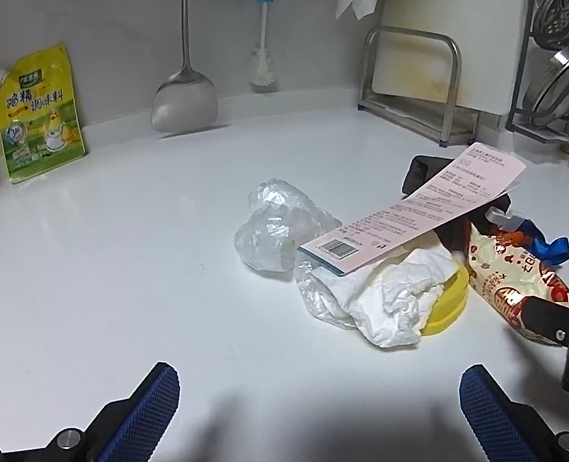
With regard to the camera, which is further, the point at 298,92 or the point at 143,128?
the point at 298,92

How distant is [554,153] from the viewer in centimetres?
54.0

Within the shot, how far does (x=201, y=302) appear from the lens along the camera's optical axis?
213 millimetres

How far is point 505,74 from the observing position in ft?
1.194

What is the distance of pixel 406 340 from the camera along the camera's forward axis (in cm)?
17.0

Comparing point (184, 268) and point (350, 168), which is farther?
point (350, 168)

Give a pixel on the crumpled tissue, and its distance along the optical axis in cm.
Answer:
[388, 297], 17.3 cm

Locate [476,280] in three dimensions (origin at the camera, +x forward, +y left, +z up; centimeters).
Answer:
(21.4, -13.2, -3.2)

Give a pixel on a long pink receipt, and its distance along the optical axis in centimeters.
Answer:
[412,211], 22.6 centimeters

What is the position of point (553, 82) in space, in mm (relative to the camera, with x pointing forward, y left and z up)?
(361, -374, 229)

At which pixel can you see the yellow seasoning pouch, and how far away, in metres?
(37, 114), 0.393 metres

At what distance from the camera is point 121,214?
1.009 feet

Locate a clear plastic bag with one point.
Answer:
(273, 228)

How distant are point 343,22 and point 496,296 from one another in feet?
1.789

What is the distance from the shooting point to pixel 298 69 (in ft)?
1.865

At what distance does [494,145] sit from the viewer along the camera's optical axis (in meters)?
0.475

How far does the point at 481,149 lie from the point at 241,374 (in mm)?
250

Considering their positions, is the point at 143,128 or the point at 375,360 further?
the point at 143,128

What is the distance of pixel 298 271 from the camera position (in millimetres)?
208

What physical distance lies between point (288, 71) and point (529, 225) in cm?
46.4

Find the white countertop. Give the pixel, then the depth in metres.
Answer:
(63, 286), 0.224 metres

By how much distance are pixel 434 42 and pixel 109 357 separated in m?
0.551
